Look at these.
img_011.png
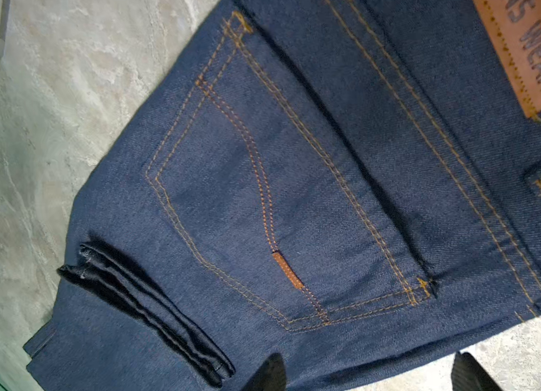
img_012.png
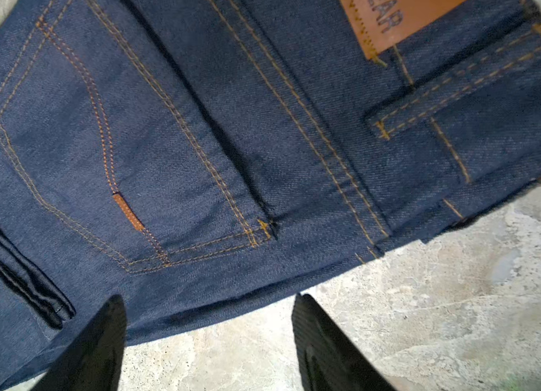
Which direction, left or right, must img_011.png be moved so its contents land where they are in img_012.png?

Left

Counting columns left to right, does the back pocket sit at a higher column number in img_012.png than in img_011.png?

No

